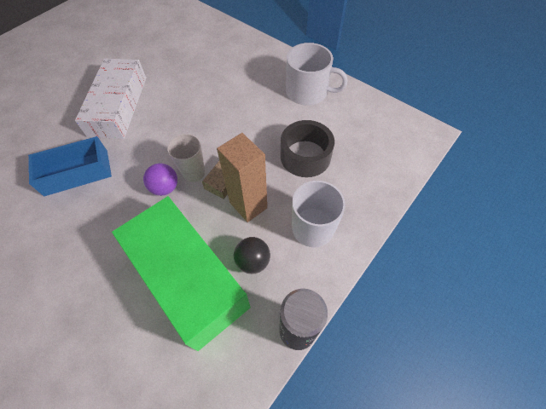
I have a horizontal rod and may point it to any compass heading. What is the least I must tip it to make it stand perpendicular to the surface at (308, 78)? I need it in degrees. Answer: 0°
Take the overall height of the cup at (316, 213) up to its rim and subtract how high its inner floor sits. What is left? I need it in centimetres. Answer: 7.9 cm
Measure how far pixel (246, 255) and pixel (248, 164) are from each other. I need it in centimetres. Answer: 13.4 cm
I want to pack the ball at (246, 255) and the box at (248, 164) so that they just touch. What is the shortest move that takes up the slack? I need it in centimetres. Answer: 4.2 cm
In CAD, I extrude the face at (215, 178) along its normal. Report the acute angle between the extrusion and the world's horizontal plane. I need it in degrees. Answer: 90°
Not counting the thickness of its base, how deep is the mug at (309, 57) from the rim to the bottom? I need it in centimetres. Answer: 7.6 cm
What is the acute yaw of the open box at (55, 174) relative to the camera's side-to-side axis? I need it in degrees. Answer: 21°
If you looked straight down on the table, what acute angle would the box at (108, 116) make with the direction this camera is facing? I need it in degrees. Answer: 4°
